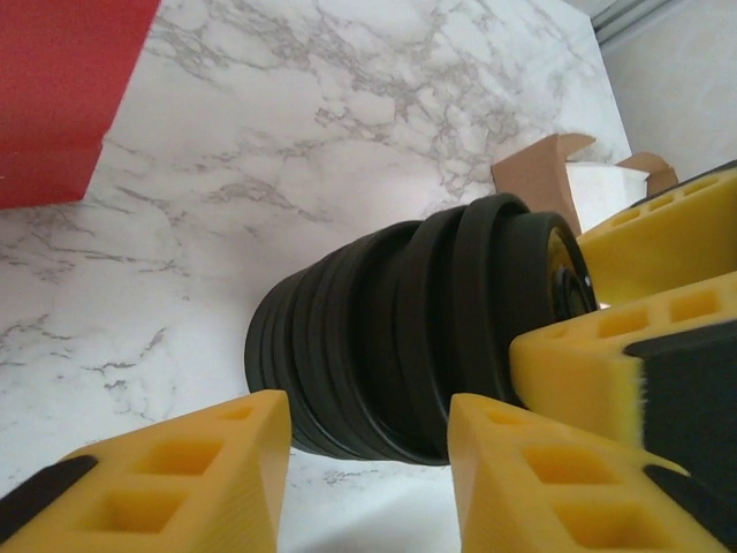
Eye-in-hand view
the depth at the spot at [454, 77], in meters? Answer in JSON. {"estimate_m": 0.343}
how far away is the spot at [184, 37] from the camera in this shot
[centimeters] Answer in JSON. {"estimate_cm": 21.5}
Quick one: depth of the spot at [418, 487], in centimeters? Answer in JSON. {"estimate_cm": 23.4}
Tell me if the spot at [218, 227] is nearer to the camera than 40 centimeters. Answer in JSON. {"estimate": true}
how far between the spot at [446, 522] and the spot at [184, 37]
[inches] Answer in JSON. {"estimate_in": 11.0}
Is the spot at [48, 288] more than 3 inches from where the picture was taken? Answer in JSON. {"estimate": true}
